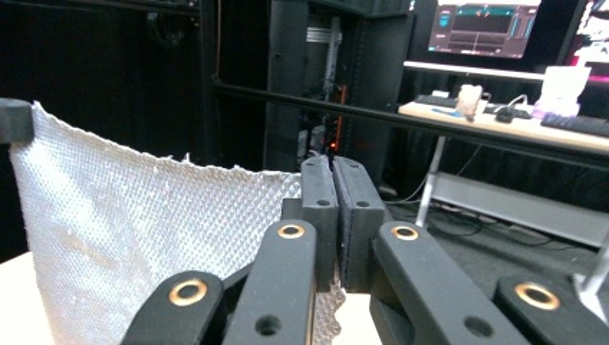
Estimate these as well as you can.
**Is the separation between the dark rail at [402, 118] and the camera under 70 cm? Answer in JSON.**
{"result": false}

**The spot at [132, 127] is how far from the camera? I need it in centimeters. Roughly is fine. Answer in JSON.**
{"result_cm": 126}

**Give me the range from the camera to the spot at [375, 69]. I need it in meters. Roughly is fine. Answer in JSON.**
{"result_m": 1.68}

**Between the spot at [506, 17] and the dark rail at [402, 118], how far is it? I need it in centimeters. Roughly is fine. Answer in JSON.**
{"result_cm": 71}

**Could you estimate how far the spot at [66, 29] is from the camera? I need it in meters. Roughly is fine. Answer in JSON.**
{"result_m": 0.98}

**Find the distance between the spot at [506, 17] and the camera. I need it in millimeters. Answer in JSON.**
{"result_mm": 1249}

